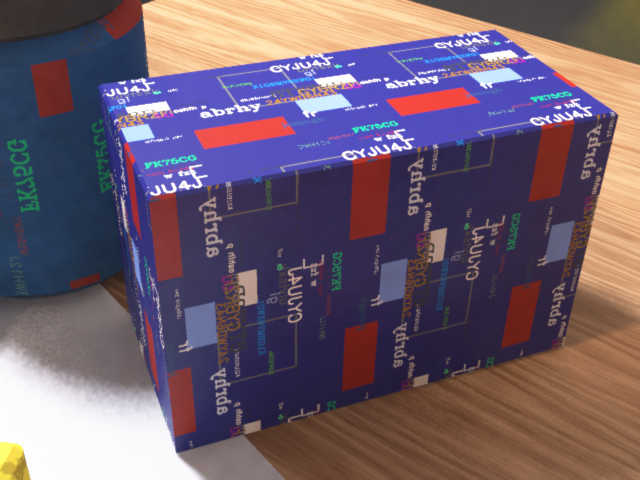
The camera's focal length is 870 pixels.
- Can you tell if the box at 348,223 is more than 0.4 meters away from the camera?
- no
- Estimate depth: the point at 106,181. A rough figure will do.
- 0.27 meters
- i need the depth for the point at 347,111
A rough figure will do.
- 0.22 meters
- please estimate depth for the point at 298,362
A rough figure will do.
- 0.23 meters
